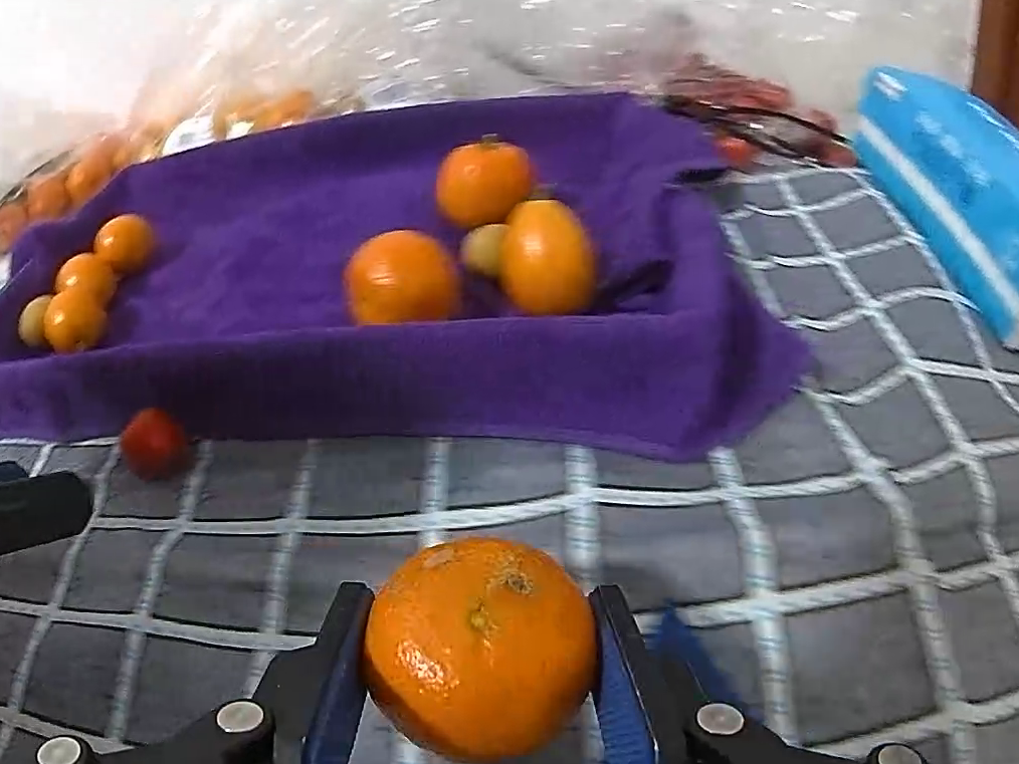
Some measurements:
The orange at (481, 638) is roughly 39 mm across.
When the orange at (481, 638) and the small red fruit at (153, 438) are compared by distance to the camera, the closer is the orange.
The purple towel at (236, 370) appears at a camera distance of 182 mm.
